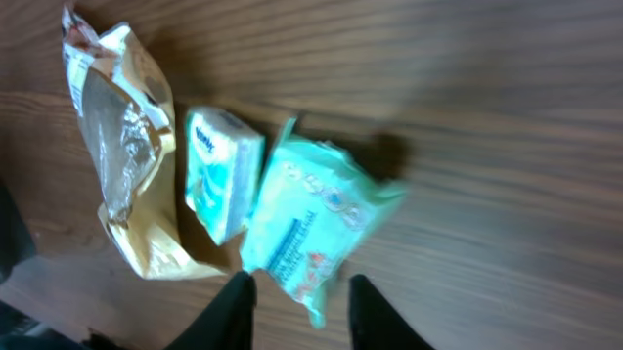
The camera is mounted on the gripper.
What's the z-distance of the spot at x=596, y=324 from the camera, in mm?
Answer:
Roughly 166mm.
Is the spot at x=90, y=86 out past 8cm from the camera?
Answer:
Yes
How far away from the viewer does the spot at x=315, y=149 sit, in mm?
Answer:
The camera is 172mm from the spot at x=315, y=149.
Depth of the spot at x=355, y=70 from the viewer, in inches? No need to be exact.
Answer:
Looks like 7in.
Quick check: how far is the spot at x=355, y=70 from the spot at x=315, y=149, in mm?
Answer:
Straight line: 46mm.
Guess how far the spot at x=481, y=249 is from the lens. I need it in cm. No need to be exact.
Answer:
Depth: 18cm.
